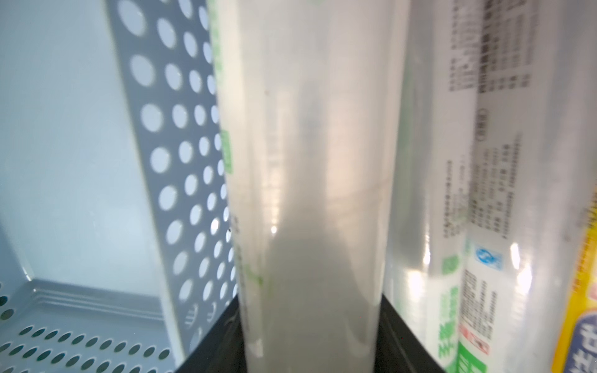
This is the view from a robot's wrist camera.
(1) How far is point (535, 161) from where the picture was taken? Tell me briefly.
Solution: Point (535, 161) lies at roughly 3 inches from the camera.
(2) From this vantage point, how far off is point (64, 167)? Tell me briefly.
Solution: The depth of point (64, 167) is 7 inches.
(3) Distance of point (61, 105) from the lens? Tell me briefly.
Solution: The distance between the lens and point (61, 105) is 6 inches.
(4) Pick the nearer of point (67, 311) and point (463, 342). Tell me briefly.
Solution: Of point (67, 311) and point (463, 342), the camera is closer to point (463, 342).
